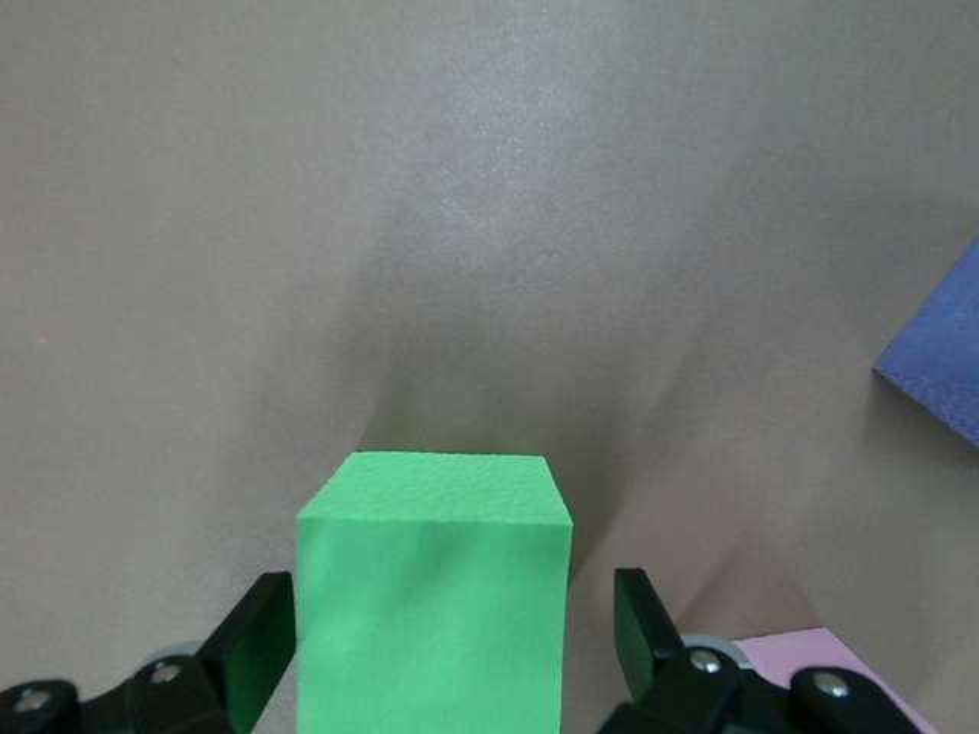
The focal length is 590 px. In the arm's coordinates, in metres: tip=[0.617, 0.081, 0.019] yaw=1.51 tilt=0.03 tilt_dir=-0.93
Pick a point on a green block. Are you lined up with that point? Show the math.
Green block: pixel (433, 558)
Where the gripper would land: (454, 584)
Offset right in the image ~ -0.001 m
Offset up in the image ~ 0.023 m
Image right, in the arm's axes = (cos(yaw), sin(yaw)) = (cos(1.51), sin(1.51)) = (0.061, 0.998)
Image up, in the arm's axes = (-sin(yaw), cos(yaw)) = (-0.998, 0.061)
Move = offset right * image right + offset up * image up = -0.001 * (0.061, 0.998) + 0.023 * (-0.998, 0.061) = (-0.023, 0.000) m
Goal = tip + move = (0.617, 0.081) + (-0.023, 0.000) = (0.594, 0.081) m
Length of the move = sqrt((-0.023)**2 + 0.000**2) = 0.023 m
Lined up (within 0.02 m)? 0.023 >= 0.02, so no
